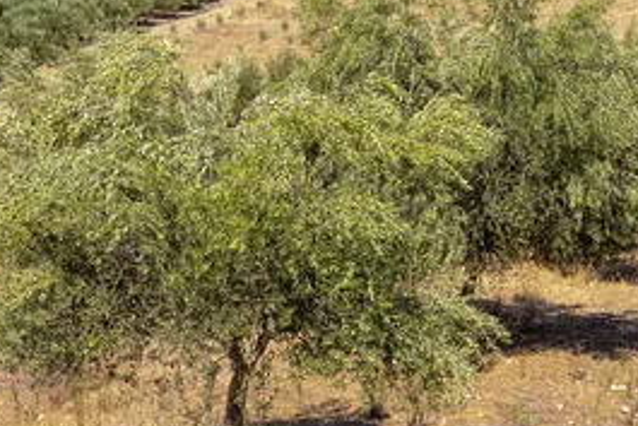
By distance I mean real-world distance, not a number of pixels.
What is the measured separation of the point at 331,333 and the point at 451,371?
56.4 inches

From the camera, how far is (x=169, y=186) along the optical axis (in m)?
10.1

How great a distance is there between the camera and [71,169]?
10202 millimetres

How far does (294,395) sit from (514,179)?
513 cm

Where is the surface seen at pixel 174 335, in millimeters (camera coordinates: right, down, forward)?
(-1449, 1246, 10426)

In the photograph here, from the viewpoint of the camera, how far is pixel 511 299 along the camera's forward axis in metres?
22.5

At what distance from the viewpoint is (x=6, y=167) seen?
11903mm

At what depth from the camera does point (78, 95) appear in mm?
11348

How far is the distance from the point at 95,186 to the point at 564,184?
9046 millimetres

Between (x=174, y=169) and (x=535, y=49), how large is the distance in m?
8.43

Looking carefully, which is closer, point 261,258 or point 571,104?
point 261,258

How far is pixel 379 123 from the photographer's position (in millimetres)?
11151

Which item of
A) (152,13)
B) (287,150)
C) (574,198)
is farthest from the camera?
(152,13)

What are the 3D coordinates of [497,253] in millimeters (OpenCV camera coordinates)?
(3190, 739, 17364)

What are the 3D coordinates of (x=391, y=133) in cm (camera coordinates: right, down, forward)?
(80, -88, 1083)

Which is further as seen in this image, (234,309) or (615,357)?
(615,357)

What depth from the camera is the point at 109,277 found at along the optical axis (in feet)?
35.3

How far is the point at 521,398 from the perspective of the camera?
15906 millimetres

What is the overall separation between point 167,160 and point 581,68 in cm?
930

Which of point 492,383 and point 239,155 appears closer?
point 239,155

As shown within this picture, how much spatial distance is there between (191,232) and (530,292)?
13.1 m

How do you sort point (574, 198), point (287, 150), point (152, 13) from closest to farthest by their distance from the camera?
point (287, 150) → point (574, 198) → point (152, 13)

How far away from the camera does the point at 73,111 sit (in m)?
11.2
